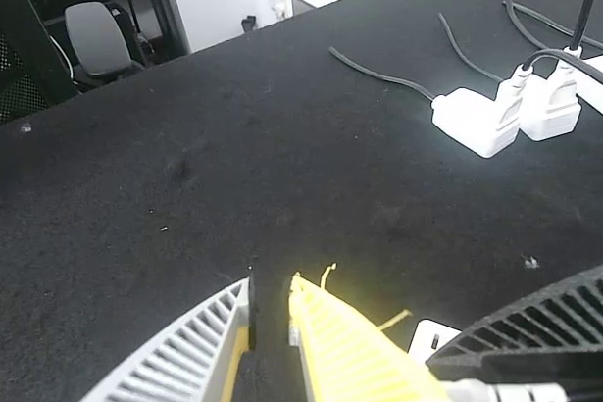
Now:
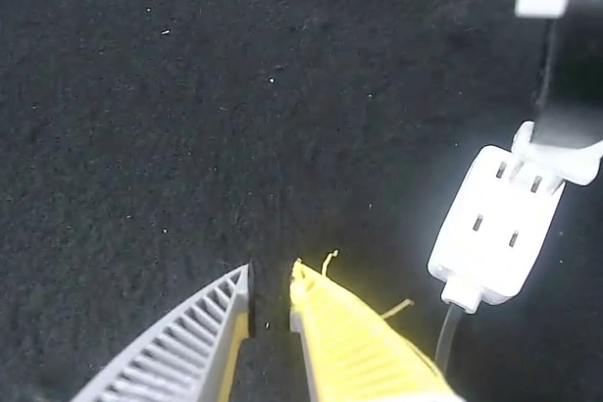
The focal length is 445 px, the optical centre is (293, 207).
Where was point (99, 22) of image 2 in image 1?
[98, 204]
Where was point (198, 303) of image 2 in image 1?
on the gripper
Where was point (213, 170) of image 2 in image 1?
hidden
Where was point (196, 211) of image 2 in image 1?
hidden
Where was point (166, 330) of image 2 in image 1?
on the gripper
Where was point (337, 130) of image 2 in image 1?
hidden
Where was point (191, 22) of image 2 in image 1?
[177, 203]
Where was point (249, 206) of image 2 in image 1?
hidden
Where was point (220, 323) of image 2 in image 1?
on the gripper
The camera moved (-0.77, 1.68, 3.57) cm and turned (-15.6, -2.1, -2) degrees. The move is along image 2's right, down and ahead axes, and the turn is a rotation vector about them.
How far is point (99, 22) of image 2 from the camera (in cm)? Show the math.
Same point in image 1: (98, 204)
Lens distortion: small
Without the rotation = (98, 204) rotated by (15.6, 2.1, 2) degrees = (112, 74)
Parallax in y = 74 - 22 = 52 px
Pixels from centre = 74 - 207 = -133 px
Depth = (focal length * move down - pixels from centre * move ahead) / parallax = (445 * 1.68 - (-133) * 3.57) / 52 = (747.6 - (-474.81)) / 52 = 1222.41 / 52 = 23.5 cm
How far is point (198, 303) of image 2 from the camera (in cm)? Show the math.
Same point in image 1: it moves with the camera, so can't triangulate
Depth ≈ 11.0 cm
